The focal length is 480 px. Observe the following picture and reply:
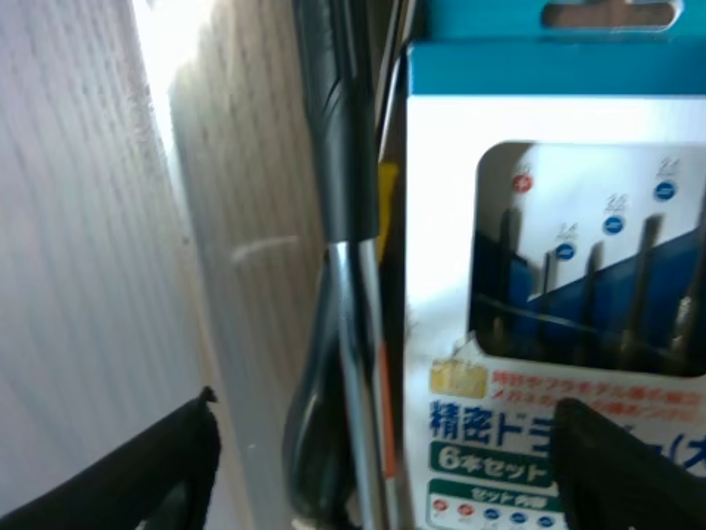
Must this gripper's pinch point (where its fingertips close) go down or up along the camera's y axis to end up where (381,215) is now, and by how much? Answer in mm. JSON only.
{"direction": "up", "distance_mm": 45}

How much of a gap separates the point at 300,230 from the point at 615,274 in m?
0.076

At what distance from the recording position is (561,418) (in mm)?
86

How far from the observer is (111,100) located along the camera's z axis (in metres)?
0.129

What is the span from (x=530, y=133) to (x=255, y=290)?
8.7 cm

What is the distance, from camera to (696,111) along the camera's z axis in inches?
2.96

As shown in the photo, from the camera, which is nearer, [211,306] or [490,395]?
[490,395]

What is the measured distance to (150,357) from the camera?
0.507 feet

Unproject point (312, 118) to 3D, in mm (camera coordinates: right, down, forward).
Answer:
(-7, -27, 89)

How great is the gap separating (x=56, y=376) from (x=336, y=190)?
0.132 metres

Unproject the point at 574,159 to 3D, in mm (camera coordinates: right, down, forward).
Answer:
(40, -19, 84)

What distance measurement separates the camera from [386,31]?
9.7cm

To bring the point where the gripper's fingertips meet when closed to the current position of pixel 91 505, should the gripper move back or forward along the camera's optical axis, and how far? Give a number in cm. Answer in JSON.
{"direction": "back", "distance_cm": 3.3}

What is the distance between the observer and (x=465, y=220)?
3.58 inches

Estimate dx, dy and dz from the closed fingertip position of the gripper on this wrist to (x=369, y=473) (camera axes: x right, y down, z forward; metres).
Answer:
(-0.001, 0.013, 0.015)

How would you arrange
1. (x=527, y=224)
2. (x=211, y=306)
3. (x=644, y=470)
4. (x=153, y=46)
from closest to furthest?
1. (x=644, y=470)
2. (x=527, y=224)
3. (x=153, y=46)
4. (x=211, y=306)

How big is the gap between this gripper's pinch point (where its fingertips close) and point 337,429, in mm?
18

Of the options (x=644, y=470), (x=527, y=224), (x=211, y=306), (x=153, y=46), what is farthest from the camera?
(x=211, y=306)

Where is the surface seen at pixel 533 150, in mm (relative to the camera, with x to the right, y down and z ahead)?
(33, -21, 85)

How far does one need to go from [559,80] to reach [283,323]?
95mm

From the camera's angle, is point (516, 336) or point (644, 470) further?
point (516, 336)

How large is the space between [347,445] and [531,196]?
0.226ft

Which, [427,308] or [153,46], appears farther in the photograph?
[153,46]

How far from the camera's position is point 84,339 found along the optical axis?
6.21 inches

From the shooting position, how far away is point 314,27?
81mm

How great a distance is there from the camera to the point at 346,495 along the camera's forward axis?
11.6 cm

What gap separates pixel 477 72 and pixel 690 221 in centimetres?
4.7
